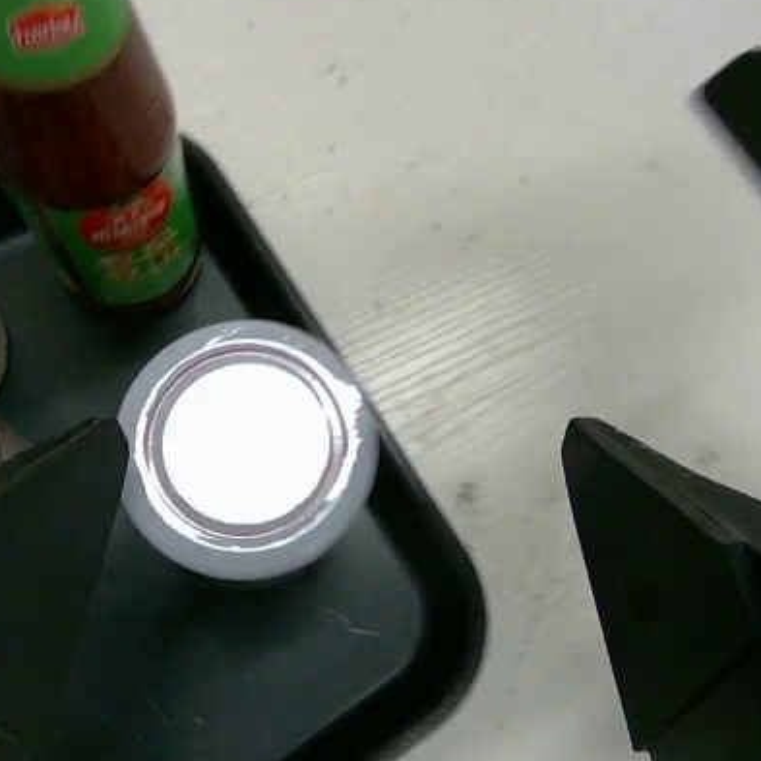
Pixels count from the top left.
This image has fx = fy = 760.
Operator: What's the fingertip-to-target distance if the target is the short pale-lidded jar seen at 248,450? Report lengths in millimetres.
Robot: 33 millimetres
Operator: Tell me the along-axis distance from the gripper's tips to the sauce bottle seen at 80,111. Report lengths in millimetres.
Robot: 69 millimetres
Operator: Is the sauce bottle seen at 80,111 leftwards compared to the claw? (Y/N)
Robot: Y
